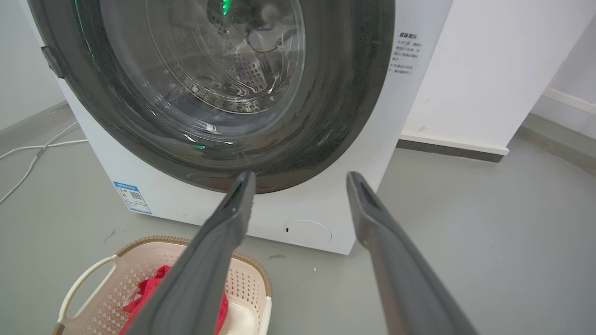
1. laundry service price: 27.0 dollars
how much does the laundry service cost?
the laundry service costs 27.0 dollars.
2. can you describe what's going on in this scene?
a white front-loading washing machine with a big round dark-rimmed door stands on a grey floor against a white wall. a light-coloured laundry basket with something red inside sits in front of it at the lower left. two dark gripper fingers reach in from the bottom of the view.
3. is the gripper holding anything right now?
no, the gripper's fingers are open with nothing between them.
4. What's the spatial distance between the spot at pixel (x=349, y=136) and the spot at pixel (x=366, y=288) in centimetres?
41.9cm
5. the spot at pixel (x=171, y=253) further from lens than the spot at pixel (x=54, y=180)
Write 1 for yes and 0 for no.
0
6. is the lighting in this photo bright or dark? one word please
bright
